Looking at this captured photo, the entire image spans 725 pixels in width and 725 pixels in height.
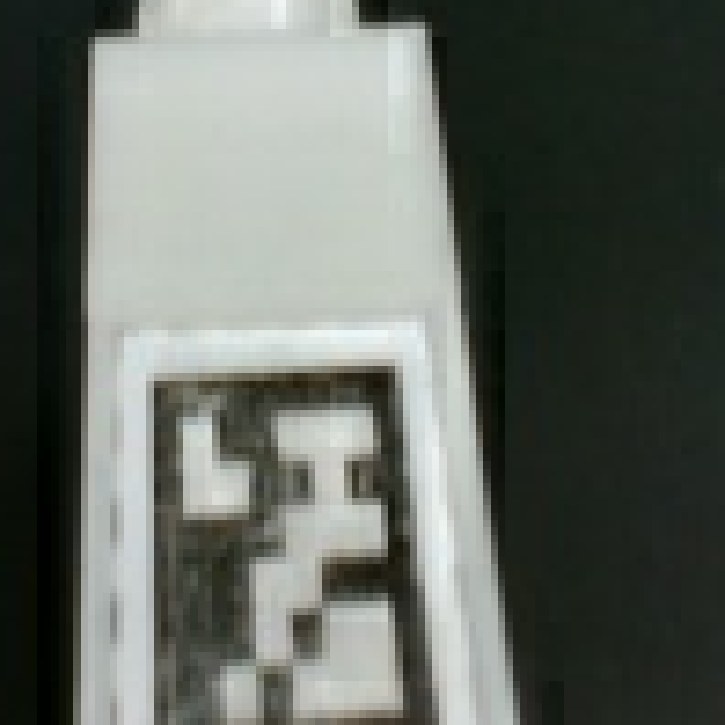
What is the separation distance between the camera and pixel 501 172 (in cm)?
14.2

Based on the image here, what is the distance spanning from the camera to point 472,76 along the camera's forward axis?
5.81 inches

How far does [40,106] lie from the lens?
0.459ft

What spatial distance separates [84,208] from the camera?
0.134 meters

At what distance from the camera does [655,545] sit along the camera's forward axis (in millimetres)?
124

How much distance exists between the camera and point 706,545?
0.407 ft

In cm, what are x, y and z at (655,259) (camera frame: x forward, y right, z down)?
(13.8, 3.3, -0.7)

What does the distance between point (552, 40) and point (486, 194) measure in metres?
0.019

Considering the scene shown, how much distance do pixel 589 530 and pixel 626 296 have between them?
0.77 inches

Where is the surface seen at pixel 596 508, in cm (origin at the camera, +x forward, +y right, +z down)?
(12.5, 2.4, 0.9)

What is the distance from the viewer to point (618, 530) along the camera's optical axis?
124mm

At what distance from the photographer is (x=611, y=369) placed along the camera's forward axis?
132mm

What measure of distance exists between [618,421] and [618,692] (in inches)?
0.76

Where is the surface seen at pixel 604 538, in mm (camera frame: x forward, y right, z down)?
(123, 25, 10)

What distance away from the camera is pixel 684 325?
0.443 feet

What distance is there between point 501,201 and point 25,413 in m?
0.057
